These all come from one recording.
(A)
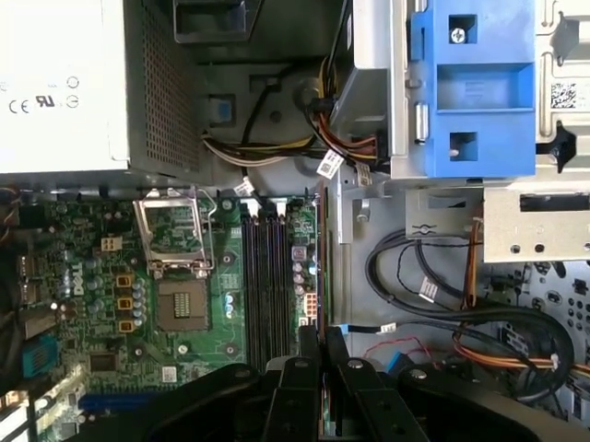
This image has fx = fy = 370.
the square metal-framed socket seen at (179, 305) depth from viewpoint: 29 cm.
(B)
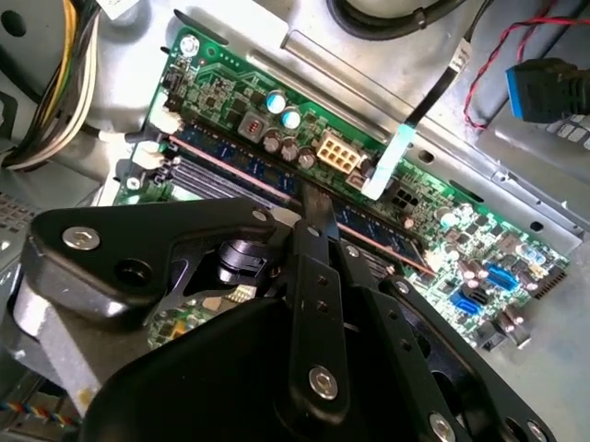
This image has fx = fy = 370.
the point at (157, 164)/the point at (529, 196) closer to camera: The point at (157, 164).
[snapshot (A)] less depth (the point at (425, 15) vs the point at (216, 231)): The point at (425, 15).
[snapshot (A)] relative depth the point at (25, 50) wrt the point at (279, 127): -15 cm.
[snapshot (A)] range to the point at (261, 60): 29 cm.
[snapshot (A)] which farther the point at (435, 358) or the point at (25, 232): The point at (435, 358).
